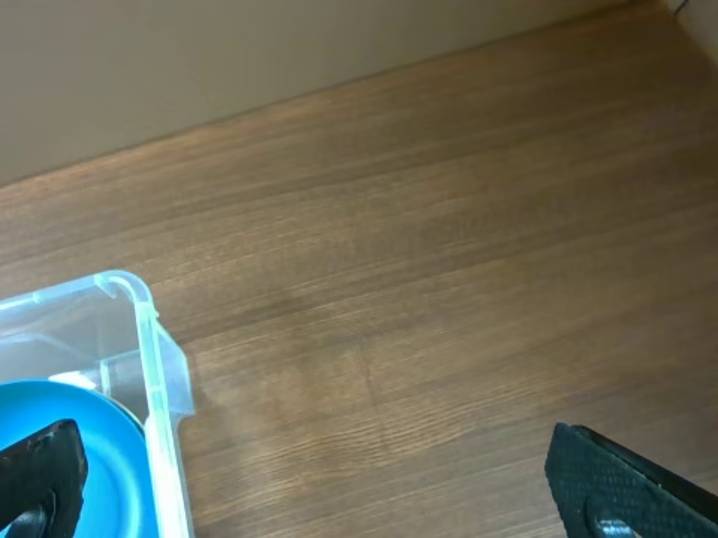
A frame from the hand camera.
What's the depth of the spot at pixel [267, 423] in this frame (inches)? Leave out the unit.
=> 16.2
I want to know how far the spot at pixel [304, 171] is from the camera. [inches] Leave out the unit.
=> 19.9
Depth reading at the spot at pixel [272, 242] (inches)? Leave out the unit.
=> 18.7
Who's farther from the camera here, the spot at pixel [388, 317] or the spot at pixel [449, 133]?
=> spot at pixel [449, 133]
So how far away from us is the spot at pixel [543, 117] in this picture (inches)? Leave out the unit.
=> 21.1
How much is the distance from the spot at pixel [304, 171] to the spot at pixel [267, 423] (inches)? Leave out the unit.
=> 10.0
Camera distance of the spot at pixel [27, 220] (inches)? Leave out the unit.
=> 18.8
